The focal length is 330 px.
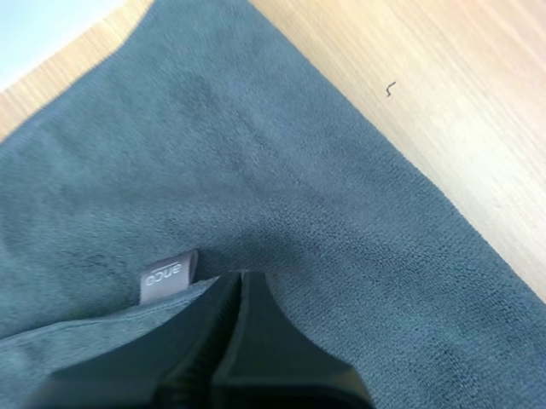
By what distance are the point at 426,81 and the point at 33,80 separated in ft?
0.771

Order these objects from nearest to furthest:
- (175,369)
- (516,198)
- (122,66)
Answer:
(175,369) → (516,198) → (122,66)

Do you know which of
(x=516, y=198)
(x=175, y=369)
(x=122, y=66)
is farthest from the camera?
(x=122, y=66)

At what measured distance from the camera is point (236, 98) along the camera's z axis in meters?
0.187

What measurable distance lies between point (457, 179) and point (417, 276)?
2.18 inches

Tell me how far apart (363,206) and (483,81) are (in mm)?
94

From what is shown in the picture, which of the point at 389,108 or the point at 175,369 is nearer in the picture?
the point at 175,369

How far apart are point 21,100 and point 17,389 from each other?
16.8cm

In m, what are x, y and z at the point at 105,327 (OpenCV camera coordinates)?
(-0.093, 0.066, 0.176)

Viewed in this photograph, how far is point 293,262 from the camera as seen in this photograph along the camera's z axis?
175 millimetres

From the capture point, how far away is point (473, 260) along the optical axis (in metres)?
0.165

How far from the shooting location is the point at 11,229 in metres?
0.189

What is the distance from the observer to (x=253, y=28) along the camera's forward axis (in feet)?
0.614

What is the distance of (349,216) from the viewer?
17.4 centimetres

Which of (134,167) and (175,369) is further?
(134,167)

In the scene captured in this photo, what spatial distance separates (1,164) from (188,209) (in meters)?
0.123

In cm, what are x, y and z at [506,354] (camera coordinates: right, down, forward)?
(11.0, 7.3, 15.9)

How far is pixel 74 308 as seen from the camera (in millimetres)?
184

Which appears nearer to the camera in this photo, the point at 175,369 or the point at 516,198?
the point at 175,369

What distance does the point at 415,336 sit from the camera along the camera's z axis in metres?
0.166

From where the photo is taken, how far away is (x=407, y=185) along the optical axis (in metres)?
0.171

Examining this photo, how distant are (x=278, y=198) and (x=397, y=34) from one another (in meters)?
0.114

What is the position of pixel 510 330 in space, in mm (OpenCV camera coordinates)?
(112, 62, 160)
